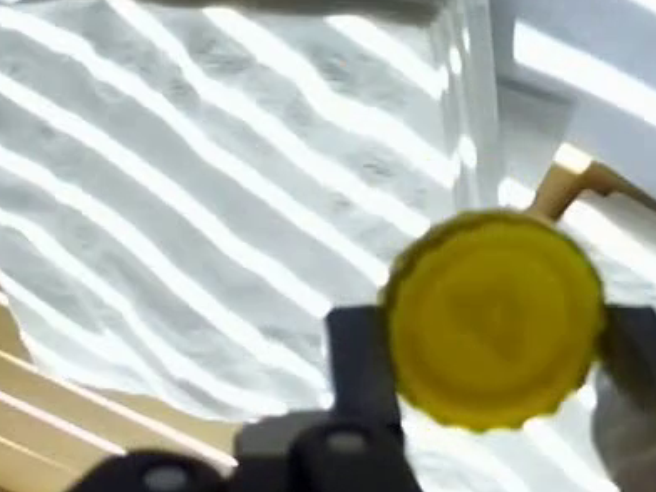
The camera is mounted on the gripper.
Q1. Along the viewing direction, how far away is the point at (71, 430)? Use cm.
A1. 47.8

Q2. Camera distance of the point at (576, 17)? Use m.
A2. 0.312

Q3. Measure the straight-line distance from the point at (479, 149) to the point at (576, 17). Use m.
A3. 0.043

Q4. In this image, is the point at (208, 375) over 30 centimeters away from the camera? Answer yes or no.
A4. yes

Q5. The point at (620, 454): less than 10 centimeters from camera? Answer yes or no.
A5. no

